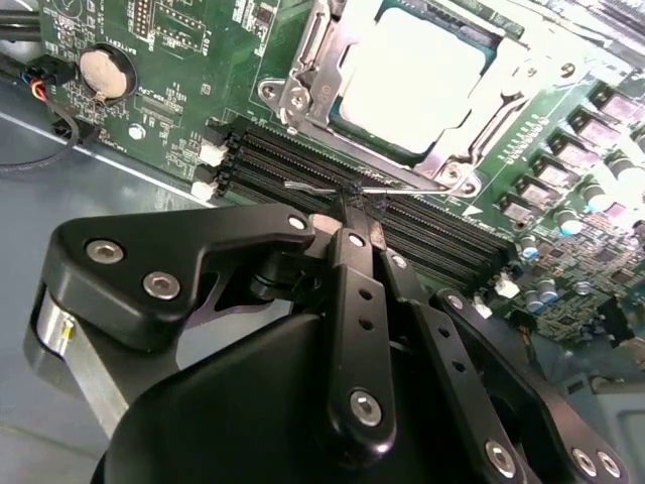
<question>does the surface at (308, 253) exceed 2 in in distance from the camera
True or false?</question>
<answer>True</answer>
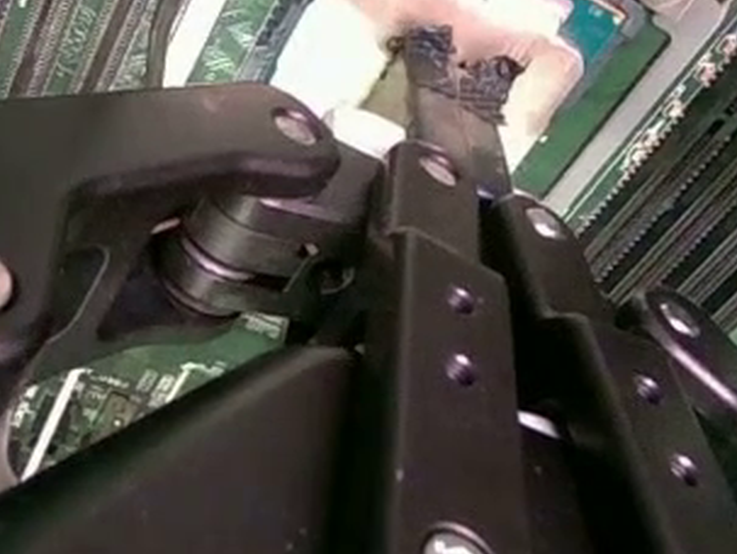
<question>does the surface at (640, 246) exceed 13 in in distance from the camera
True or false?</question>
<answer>False</answer>
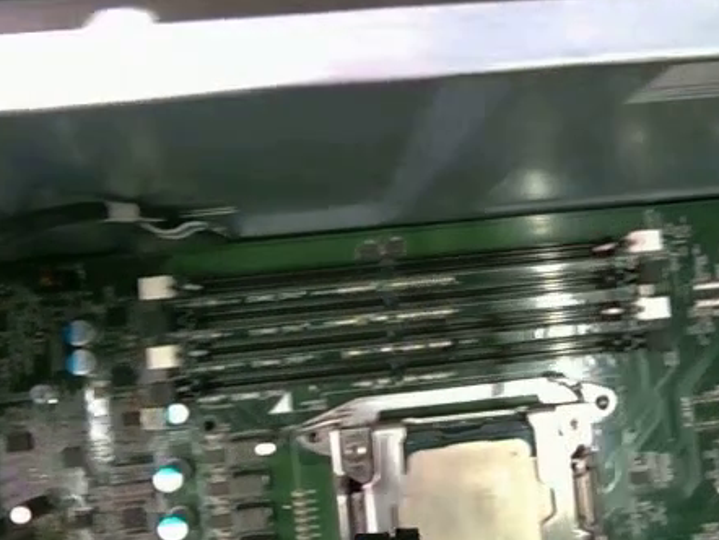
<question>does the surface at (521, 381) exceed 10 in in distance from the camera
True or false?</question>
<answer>False</answer>
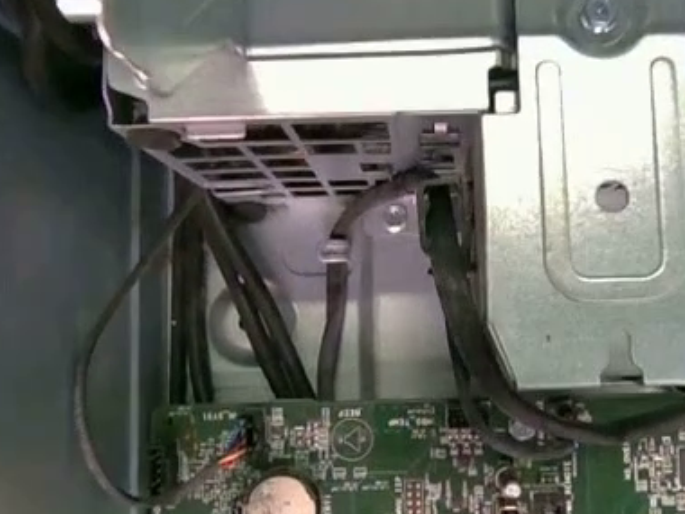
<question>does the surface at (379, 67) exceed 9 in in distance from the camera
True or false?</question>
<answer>False</answer>
